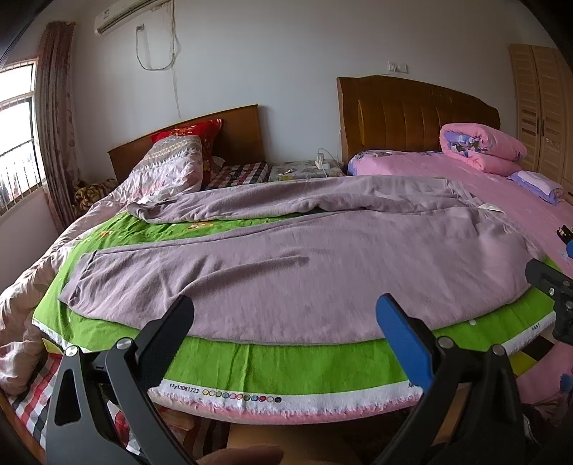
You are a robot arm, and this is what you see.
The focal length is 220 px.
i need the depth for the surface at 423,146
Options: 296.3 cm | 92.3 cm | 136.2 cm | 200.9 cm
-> 136.2 cm
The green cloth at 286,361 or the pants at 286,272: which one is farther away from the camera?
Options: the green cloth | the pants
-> the pants
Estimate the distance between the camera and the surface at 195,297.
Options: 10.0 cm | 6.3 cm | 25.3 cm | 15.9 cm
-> 25.3 cm
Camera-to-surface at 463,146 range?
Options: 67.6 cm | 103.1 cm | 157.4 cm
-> 103.1 cm
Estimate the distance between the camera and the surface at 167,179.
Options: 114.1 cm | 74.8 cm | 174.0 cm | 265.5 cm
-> 114.1 cm
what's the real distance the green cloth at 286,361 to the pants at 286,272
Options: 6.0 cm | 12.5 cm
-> 12.5 cm
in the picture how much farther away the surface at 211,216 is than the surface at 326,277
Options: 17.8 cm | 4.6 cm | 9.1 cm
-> 17.8 cm
